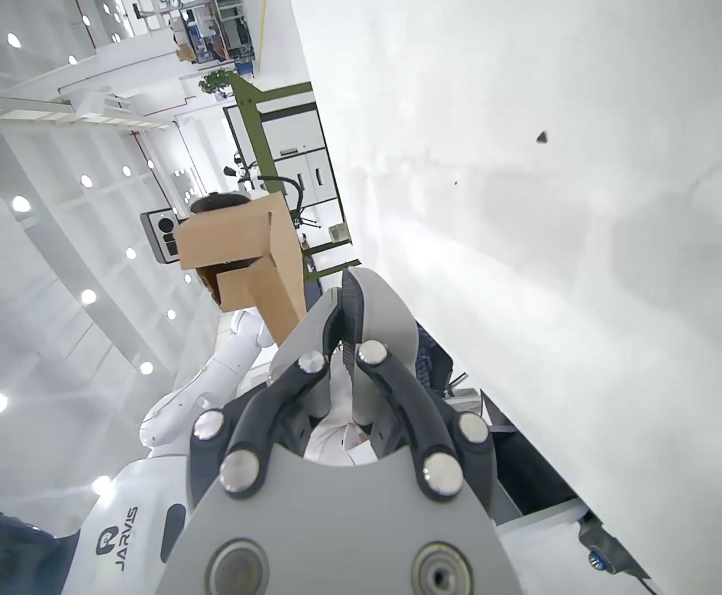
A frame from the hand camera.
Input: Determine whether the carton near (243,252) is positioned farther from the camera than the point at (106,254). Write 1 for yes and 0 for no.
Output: 0
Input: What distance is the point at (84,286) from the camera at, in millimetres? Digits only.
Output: 3813
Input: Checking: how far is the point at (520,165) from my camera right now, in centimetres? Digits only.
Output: 18.0
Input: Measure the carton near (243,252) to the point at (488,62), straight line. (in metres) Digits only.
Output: 0.222
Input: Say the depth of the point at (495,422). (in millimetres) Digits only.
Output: 839
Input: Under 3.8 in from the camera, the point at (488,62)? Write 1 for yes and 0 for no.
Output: 0
